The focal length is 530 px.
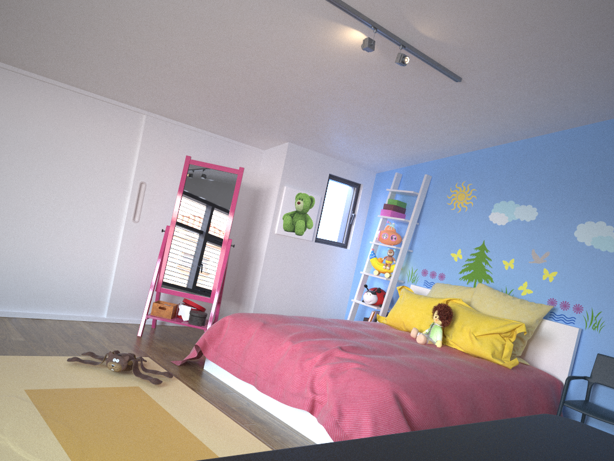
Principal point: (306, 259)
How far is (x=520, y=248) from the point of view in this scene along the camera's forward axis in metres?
4.32

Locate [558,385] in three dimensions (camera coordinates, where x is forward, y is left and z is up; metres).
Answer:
(3.79, -1.79, -0.90)

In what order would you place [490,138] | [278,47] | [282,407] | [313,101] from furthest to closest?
[490,138] → [313,101] → [278,47] → [282,407]

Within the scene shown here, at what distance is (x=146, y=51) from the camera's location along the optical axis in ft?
11.0

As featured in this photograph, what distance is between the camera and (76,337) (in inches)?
149

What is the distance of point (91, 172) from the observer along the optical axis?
414 cm

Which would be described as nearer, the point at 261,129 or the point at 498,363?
the point at 498,363

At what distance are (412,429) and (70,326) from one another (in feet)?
8.98

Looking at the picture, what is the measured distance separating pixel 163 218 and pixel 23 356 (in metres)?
1.78

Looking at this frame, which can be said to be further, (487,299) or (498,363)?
(487,299)

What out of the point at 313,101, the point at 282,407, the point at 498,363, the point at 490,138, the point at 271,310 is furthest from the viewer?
the point at 271,310

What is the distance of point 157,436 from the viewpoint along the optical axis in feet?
7.98

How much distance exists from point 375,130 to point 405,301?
1436 millimetres

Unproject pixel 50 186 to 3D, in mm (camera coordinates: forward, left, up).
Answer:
(3969, 1916, 543)

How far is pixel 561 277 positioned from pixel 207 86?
118 inches

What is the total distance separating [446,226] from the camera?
4.88 metres

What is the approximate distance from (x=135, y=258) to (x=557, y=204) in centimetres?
344

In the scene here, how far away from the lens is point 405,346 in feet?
11.6

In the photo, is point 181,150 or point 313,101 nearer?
point 313,101

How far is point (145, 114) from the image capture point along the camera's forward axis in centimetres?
430

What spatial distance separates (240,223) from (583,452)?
169 inches

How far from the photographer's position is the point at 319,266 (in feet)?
17.5

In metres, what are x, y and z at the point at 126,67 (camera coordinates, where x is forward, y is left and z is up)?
(3.57, 1.21, 1.29)
